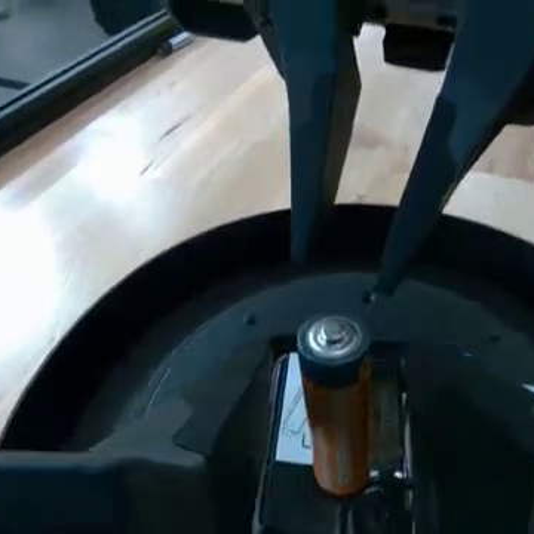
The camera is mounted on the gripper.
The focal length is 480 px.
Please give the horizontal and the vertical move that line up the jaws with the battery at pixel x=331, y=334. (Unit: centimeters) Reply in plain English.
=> Slide 0.3 cm left and 1.1 cm up.
